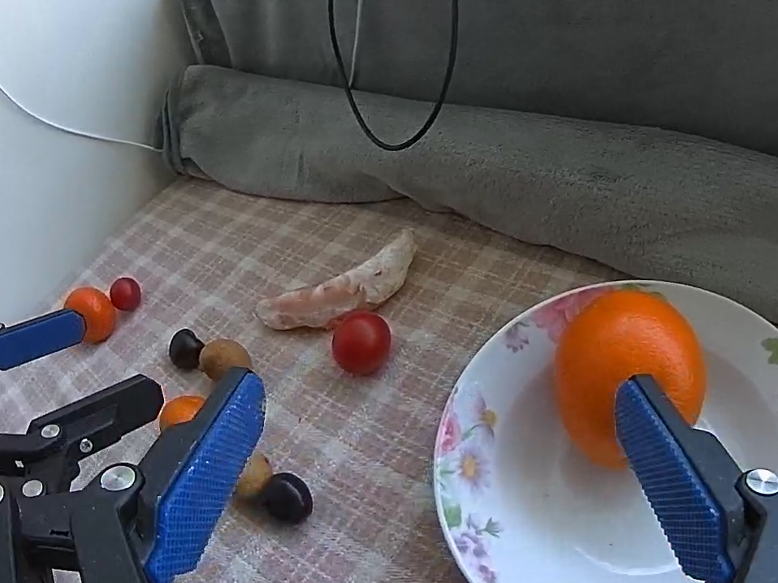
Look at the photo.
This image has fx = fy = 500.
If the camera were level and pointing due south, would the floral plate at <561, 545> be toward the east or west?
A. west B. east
A. west
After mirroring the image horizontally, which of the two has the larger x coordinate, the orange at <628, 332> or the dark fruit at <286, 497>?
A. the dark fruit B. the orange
A. the dark fruit
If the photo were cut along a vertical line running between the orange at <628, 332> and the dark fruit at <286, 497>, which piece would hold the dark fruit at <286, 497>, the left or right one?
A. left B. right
A. left
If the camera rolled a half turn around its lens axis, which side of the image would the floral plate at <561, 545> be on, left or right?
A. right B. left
B. left
